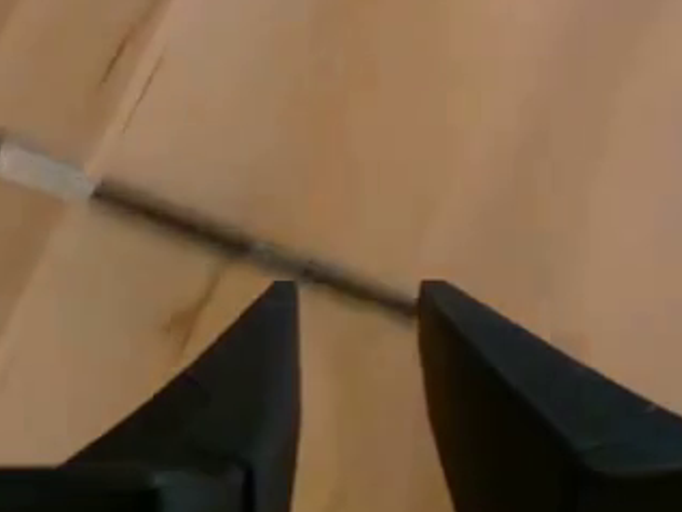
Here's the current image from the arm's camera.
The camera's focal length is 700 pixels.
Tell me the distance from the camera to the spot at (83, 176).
7.5 inches
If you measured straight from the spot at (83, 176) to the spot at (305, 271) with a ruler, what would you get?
2.7 inches
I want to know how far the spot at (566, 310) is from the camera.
6.9 inches
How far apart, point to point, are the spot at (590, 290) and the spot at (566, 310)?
0.3 inches
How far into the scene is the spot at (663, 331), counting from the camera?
6.8 inches
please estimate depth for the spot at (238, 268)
7.2 inches
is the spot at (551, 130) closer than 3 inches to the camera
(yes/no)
no
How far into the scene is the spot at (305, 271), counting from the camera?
7.1 inches
